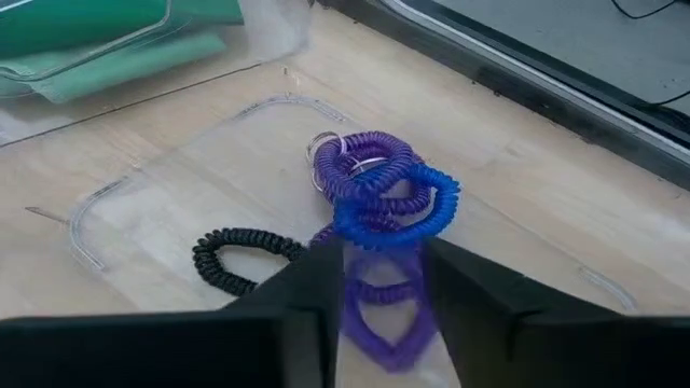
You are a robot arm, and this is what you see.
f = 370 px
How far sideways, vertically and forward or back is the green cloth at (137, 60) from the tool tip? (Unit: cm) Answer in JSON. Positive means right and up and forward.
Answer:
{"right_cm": -14.3, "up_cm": 5.3, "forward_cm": 15.7}
